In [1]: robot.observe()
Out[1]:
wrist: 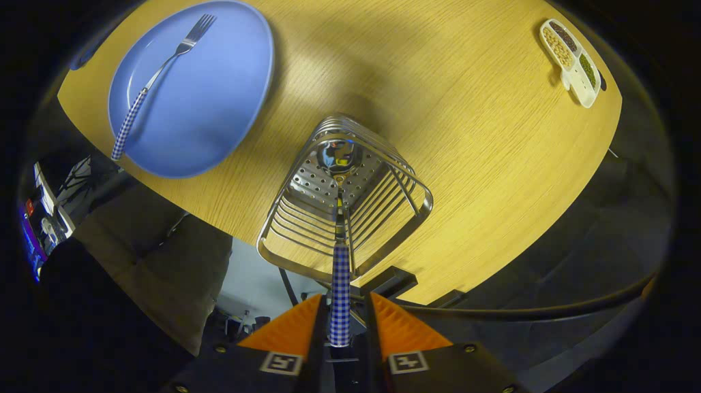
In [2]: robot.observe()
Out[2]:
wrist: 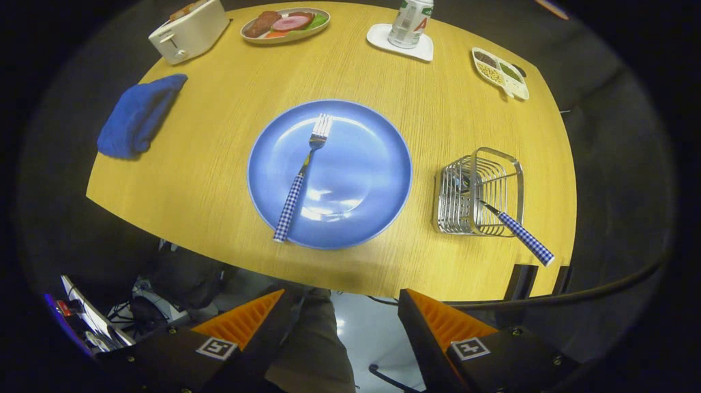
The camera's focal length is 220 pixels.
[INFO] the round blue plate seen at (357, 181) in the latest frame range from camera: 29.7 centimetres
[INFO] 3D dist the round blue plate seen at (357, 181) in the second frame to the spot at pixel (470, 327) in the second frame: 24.2 centimetres
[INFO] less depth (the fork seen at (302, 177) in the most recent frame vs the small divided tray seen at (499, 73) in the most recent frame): the fork
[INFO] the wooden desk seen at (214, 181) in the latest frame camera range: 28.6 centimetres
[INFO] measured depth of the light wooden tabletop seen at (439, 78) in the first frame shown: 16.6 centimetres
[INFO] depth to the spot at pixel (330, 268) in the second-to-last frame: 30.5 centimetres
